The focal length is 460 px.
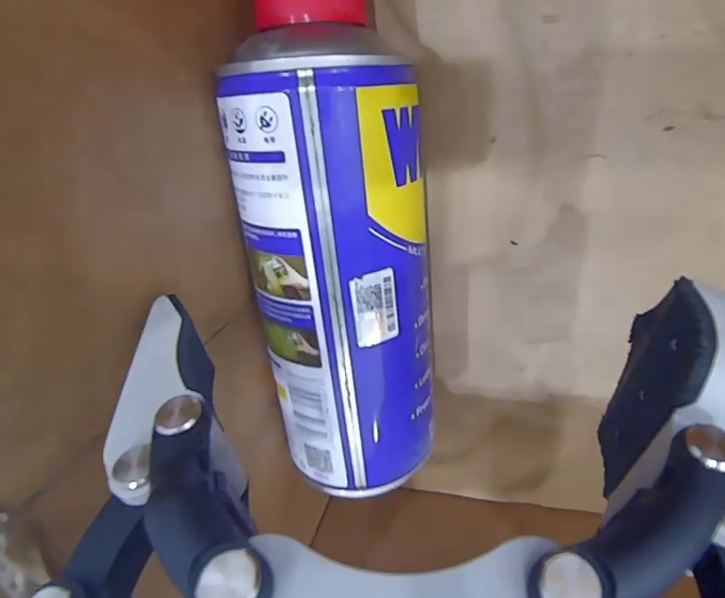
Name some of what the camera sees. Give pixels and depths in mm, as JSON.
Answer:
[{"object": "spray can", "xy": [332, 238], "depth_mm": 136}, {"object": "box", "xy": [2, 77], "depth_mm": 87}]

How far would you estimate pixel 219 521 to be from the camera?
2.89 inches

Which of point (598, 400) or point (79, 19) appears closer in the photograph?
point (79, 19)

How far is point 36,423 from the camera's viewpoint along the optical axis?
0.099 m

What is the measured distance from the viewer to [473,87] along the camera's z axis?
16.1 cm

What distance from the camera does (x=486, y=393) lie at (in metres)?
0.219

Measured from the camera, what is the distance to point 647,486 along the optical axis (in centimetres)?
6.9

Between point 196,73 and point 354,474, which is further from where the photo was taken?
point 354,474

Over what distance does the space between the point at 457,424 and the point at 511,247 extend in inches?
3.95

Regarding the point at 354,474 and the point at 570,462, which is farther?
the point at 570,462

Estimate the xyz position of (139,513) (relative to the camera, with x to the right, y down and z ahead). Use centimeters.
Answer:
(-4.1, 3.9, 8.8)

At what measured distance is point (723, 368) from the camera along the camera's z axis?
0.070m

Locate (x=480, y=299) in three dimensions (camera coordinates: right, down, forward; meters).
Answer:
(0.051, 0.001, 0.198)

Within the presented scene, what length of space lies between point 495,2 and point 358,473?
0.586 ft

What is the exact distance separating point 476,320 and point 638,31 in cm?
12.9

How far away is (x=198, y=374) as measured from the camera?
105mm

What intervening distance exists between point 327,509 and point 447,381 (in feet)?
0.336

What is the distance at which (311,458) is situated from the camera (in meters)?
0.181
